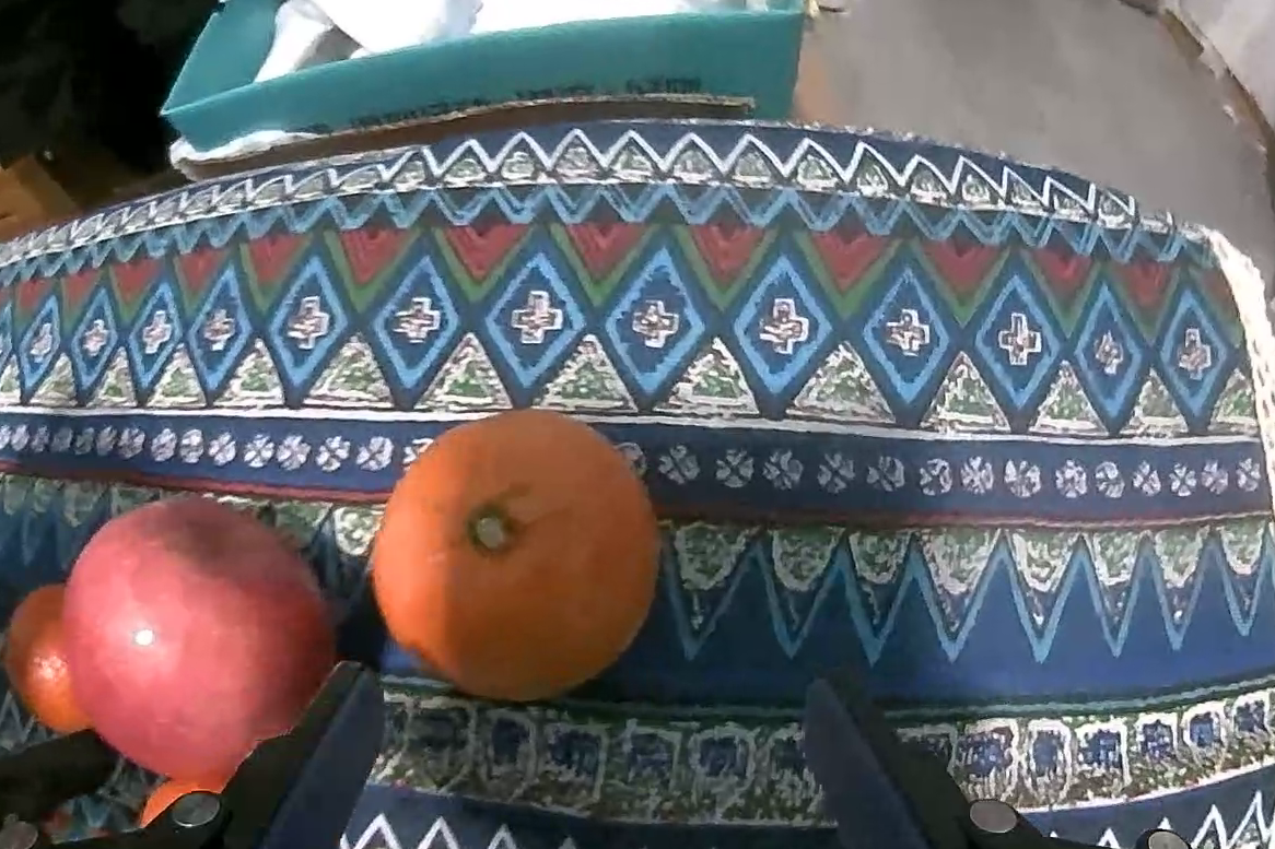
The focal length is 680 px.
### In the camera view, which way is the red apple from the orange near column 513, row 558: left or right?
Left.

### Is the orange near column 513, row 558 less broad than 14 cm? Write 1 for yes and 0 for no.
1

